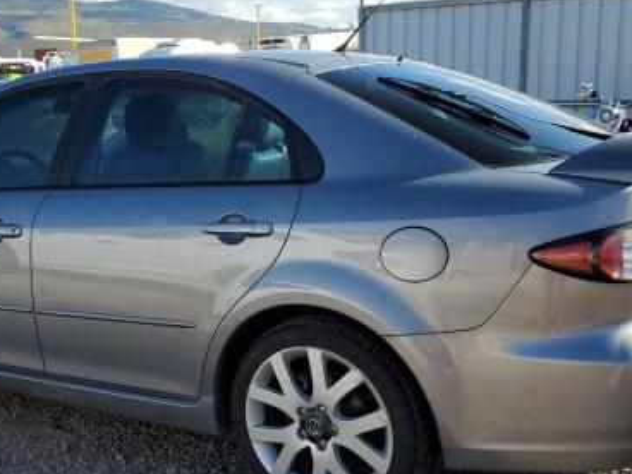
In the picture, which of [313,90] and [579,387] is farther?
[313,90]

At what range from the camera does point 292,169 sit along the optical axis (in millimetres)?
3046

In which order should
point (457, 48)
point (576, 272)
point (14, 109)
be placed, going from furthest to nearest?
point (457, 48) → point (14, 109) → point (576, 272)

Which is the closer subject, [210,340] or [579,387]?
[579,387]

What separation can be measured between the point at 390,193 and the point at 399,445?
796 mm

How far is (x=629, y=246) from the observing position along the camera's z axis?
261 cm

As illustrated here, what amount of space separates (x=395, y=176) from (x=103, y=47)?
128ft

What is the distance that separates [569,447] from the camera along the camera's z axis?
2.69 m

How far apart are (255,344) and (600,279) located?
1.15 m

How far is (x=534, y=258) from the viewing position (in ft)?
8.56

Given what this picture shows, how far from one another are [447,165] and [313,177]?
17.2 inches

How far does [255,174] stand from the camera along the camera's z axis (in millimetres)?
3122

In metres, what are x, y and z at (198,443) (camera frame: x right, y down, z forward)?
(-0.49, 0.87, 3.73)

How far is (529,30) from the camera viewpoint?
52.8ft

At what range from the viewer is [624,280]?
2596 mm

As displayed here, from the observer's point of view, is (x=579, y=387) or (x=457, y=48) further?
(x=457, y=48)

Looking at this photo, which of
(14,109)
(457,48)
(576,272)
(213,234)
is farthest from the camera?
(457,48)

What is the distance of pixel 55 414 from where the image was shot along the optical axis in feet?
13.2

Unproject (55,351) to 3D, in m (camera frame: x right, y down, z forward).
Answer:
(-1.03, 0.45, 3.50)

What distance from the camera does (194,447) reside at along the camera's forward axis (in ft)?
12.1

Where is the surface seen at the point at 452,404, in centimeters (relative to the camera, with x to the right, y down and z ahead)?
(41, 51, 275)

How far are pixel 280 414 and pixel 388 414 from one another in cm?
47

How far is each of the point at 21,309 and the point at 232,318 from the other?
102 cm
